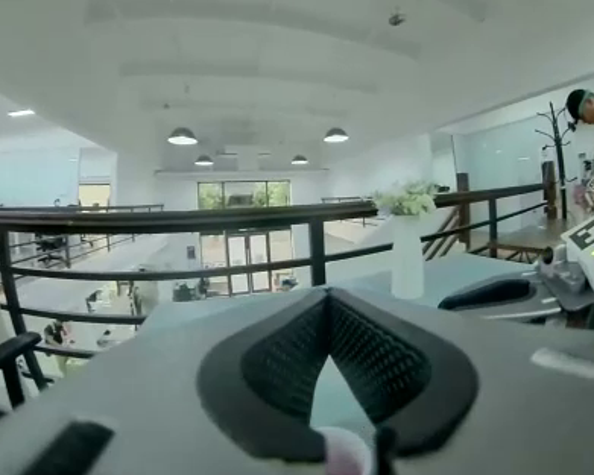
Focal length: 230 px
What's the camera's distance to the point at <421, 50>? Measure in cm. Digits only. 290.9
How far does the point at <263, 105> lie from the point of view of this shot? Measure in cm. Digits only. 485.7
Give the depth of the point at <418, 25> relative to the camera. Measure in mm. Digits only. 2227
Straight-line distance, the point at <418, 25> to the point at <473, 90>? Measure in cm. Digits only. 136.1
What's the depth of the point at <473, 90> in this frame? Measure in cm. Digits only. 235.3
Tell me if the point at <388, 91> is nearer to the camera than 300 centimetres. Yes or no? No
